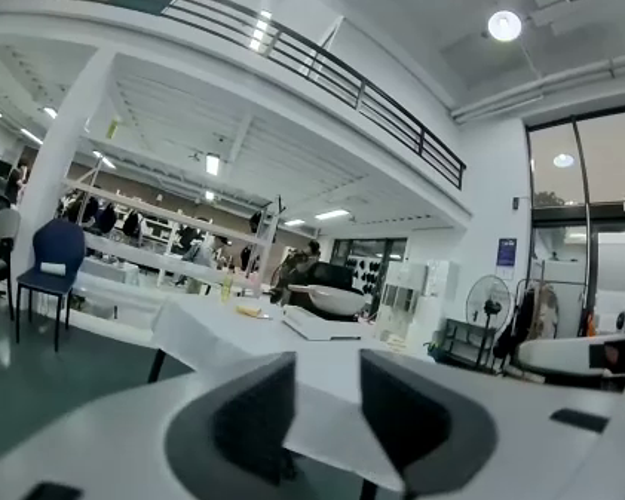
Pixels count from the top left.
1. what depth is the spot at pixel (299, 417) at
(A) 49 cm
(B) 78 cm
(A)
2. Work out how far the spot at pixel (205, 57) is from the camera's viewpoint.
(A) 88 cm
(B) 161 cm
(B)
3. Tell me which of the spot at pixel (165, 125) and the spot at pixel (257, 307) is more distant from the lens.
(A) the spot at pixel (257, 307)
(B) the spot at pixel (165, 125)
(B)
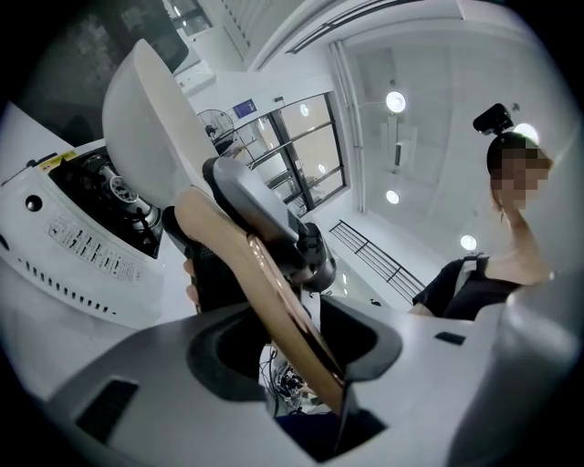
4. what depth is the spot at pixel (353, 205) at
(A) 927 cm
(B) 1471 cm
(C) 585 cm
(C)
5. Work out how far the spot at pixel (382, 152) is from the camera's viewpoint.
(A) 87 cm
(B) 177 cm
(C) 739 cm
(D) 361 cm
(D)
6. Tell me which of the spot at pixel (320, 208) and the spot at pixel (328, 134) is more distant from the lens.
(A) the spot at pixel (320, 208)
(B) the spot at pixel (328, 134)
(A)
